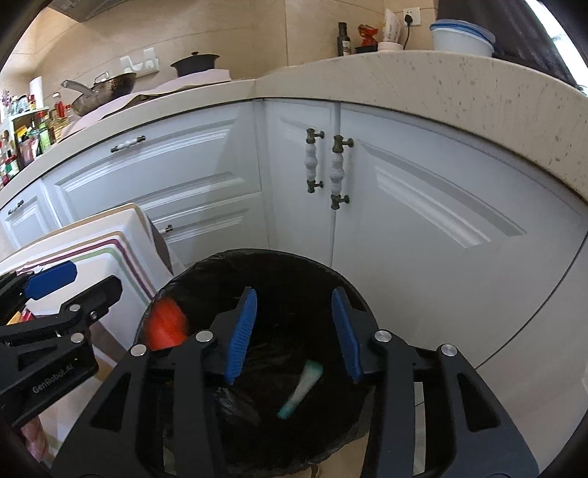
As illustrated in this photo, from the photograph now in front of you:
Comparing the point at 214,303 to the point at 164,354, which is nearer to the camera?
the point at 164,354

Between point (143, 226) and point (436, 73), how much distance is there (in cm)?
43.8

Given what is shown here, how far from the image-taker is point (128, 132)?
0.466m

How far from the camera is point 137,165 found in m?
0.537

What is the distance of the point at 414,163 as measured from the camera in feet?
0.675

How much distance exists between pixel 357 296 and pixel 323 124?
0.894 feet

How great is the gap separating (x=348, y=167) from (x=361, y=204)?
0.193 ft

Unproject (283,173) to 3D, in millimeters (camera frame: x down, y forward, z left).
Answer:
(-174, 605, 32)

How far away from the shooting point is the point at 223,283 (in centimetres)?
30.7

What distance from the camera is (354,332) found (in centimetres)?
7.9

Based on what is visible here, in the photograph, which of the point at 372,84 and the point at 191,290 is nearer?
the point at 372,84

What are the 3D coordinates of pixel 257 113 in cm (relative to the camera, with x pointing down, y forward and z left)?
(-37.3, 60.4, 11.4)

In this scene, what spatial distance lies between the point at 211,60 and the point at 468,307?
3.357 ft

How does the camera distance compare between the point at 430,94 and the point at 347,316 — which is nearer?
the point at 347,316

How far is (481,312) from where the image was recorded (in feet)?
0.519

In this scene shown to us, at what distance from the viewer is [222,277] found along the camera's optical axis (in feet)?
0.994

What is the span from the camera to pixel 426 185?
203 millimetres

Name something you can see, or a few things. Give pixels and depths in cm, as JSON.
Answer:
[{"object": "green-tipped white tube", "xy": [303, 388], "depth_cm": 29.0}, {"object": "cabinets", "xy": [423, 206], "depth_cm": 21.5}, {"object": "trash bin", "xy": [257, 265], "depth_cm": 30.6}]
